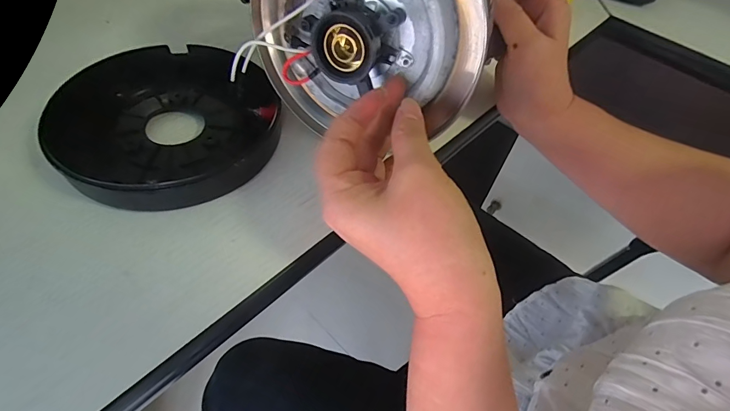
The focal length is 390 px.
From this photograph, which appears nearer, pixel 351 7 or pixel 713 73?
pixel 351 7

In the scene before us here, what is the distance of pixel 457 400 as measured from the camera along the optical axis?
171 mm

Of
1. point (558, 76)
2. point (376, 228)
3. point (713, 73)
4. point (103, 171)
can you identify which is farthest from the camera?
point (713, 73)

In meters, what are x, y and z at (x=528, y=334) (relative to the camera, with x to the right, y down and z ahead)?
(0.178, 0.141, 0.422)

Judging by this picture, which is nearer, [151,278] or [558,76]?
[151,278]

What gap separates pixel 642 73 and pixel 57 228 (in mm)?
581

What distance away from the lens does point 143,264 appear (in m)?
0.214

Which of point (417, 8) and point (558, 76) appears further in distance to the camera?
point (558, 76)

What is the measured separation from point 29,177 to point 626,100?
0.600 meters

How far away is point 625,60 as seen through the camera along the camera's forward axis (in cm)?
46.0

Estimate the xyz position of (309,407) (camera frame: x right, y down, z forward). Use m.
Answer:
(-0.057, 0.211, 0.404)

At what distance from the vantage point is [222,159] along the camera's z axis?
0.837 ft

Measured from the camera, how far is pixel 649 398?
18.3 cm

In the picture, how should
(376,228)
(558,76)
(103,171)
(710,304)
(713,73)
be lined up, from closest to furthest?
1. (376,228)
2. (710,304)
3. (103,171)
4. (558,76)
5. (713,73)

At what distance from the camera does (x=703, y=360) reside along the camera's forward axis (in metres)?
0.184

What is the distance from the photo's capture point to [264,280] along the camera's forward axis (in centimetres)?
21.3

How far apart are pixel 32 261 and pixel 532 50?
33.0 centimetres

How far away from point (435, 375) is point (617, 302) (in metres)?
0.354

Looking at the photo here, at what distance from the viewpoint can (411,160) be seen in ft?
0.581

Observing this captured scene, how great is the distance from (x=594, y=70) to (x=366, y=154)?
16.53 inches

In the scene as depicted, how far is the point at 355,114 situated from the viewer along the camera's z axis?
0.684ft

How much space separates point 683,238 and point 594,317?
11.2cm

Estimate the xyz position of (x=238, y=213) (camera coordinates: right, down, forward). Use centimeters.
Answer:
(-7.8, 0.5, 23.8)
